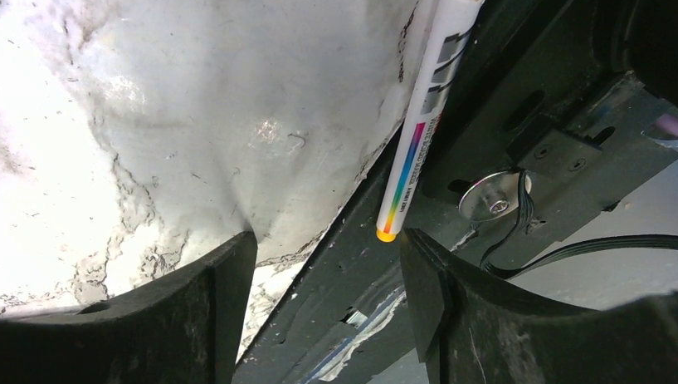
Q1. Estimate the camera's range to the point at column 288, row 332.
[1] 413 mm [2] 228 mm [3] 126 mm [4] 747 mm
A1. 2

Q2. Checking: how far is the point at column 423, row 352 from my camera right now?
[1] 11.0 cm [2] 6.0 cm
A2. 1

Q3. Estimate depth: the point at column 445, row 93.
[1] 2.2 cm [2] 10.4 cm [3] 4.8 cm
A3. 2

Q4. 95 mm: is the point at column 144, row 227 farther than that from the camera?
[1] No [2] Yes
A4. 2

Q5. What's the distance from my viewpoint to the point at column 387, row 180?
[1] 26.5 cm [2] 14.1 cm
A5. 2

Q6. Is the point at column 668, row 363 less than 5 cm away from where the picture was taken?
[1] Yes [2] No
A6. 1

